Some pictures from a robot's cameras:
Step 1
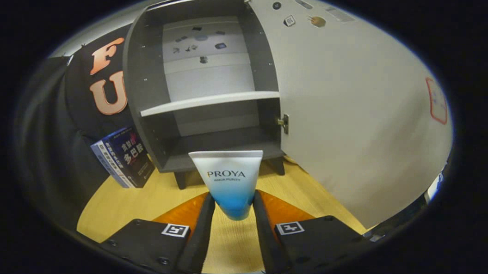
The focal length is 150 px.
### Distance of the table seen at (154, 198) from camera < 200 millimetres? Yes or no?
no

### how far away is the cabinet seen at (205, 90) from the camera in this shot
about 564 millimetres

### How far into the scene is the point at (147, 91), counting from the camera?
about 346 millimetres

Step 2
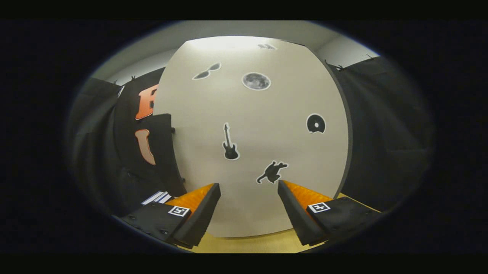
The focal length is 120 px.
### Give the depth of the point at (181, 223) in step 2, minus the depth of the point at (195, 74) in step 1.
-476 millimetres

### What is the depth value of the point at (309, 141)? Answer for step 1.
about 291 millimetres

